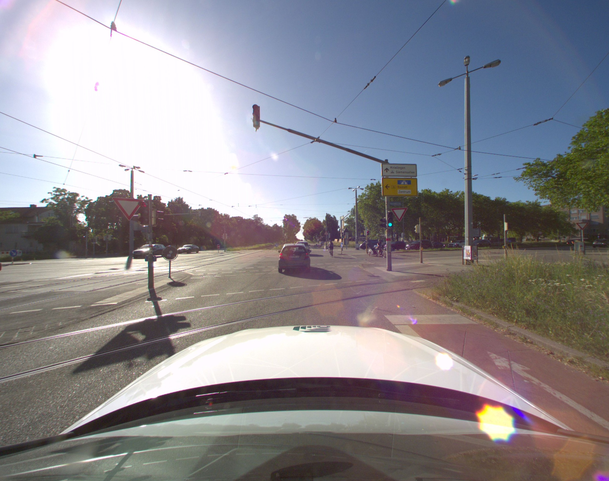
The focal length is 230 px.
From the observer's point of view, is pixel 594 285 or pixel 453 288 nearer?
pixel 594 285

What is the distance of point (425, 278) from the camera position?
9874 mm

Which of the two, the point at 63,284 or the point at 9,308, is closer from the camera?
the point at 9,308

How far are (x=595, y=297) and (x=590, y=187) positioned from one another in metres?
28.6

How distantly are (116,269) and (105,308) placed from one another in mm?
12179

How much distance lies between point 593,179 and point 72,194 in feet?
254

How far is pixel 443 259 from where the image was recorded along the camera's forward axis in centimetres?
1928

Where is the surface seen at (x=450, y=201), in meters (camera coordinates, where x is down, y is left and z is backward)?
(-10.85, -40.97, -66.03)

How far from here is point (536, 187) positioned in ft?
95.4

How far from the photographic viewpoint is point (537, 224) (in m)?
78.1

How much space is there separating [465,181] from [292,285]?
13.7 m

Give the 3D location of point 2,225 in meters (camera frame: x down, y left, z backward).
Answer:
(-2.85, 63.75, -47.51)

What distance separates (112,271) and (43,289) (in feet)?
19.2

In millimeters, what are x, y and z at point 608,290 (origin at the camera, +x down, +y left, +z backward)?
(930, -5477, -4163)

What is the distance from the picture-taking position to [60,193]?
45.8m

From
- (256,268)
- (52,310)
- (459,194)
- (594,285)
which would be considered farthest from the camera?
(459,194)

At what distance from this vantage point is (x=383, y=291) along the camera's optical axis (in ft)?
23.3

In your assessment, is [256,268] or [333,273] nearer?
[333,273]

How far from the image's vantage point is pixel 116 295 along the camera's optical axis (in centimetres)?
709

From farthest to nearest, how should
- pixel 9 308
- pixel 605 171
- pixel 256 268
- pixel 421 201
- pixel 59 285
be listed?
pixel 421 201 > pixel 605 171 > pixel 256 268 > pixel 59 285 > pixel 9 308

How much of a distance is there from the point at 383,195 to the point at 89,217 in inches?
2298

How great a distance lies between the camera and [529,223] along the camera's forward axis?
7616 cm

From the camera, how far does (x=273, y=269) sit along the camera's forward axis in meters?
13.5
